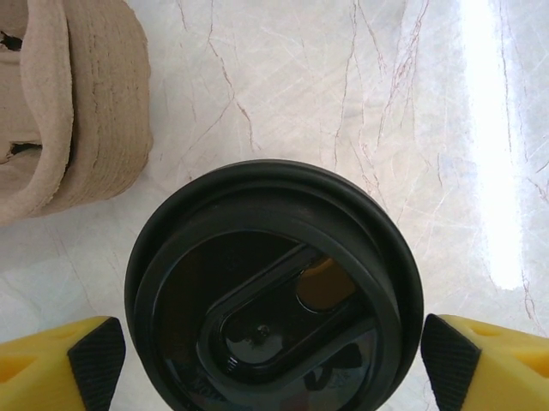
- Relative to the brown pulp carrier at (77,111), is steering to the left a move toward or away from it?
(A) away from
(B) toward
- B
- After releasing the brown pulp carrier at (77,111), which way in the camera image should the wrist move to get to the black-lidded green paper cup at (273,291), left or right?
(A) right
(B) left
- A
